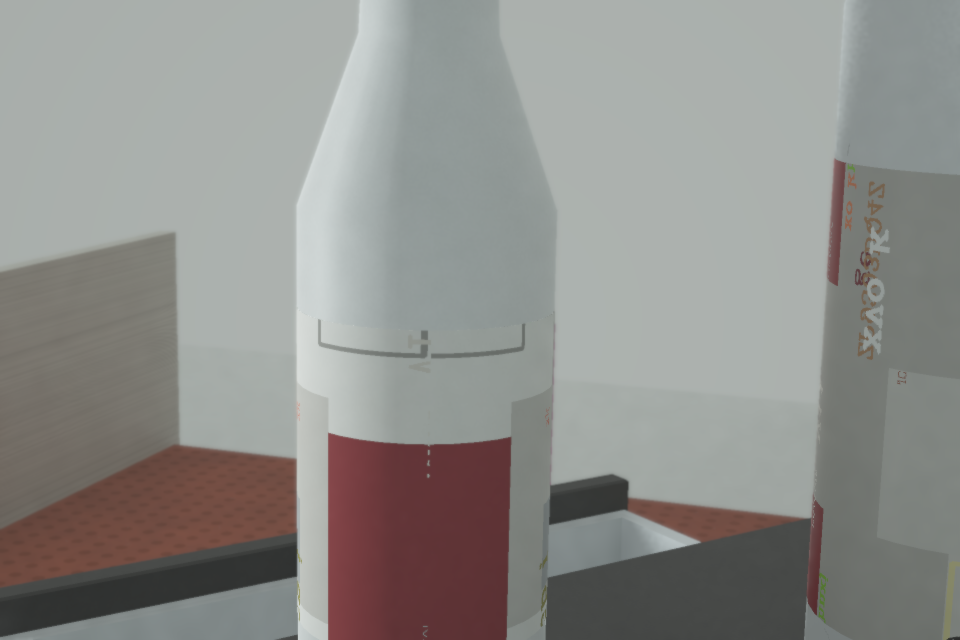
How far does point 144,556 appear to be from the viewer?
141.6cm

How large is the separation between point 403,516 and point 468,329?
44 millimetres

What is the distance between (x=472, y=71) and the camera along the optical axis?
32.4 cm

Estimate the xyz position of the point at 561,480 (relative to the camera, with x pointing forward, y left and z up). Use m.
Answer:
(4.134, -0.225, -0.442)

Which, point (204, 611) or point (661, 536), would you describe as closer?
point (204, 611)

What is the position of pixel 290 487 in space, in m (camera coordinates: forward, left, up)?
(1.638, 0.207, -0.183)

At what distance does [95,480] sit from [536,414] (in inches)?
54.36

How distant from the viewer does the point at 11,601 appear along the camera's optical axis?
52.7 centimetres

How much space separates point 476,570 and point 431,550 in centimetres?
1.2

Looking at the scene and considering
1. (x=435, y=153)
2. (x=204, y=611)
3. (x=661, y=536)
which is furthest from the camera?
(x=661, y=536)

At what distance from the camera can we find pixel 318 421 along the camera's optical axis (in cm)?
33.5

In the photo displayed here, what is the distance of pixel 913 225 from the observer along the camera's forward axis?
12.82 inches

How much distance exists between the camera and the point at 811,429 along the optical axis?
15.505ft

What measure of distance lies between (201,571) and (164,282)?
3.993 ft

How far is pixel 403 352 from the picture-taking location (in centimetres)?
32.1

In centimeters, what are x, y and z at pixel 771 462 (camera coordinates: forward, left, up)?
(434.9, -84.5, -41.3)

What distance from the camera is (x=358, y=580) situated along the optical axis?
334 millimetres

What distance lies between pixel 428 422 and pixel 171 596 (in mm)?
272

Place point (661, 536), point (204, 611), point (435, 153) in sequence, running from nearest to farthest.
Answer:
point (435, 153), point (204, 611), point (661, 536)

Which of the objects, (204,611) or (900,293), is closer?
(900,293)

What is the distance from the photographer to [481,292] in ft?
1.056

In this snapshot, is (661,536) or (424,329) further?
(661,536)

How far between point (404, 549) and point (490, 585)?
2.2 centimetres
